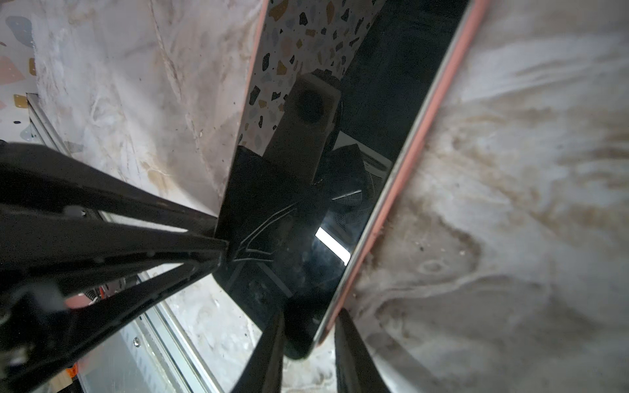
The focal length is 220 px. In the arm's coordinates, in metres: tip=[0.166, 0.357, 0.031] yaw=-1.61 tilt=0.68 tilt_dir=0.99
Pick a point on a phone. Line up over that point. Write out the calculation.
Phone: pixel (315, 183)
Going straight down, the gripper lands at: (307, 320)
Offset right in the image ≈ 0.003 m
Offset up in the image ≈ 0.055 m
Image right, in the arm's axes = (cos(yaw), sin(yaw)) = (cos(-1.61), sin(-1.61)) = (-0.039, -0.999)
Image up, in the arm's axes = (-sin(yaw), cos(yaw)) = (0.999, -0.039)
Move = offset right · image right + offset up · image up = 0.003 · (-0.039, -0.999) + 0.055 · (0.999, -0.039) = (0.055, -0.005) m
New position = tip + move = (0.166, 0.357) + (0.055, -0.005) = (0.221, 0.352) m
Distance to move = √(0.055² + (-0.005)²) = 0.055 m
Lined up already (within 0.02 m)? 0.055 ≥ 0.02, so no
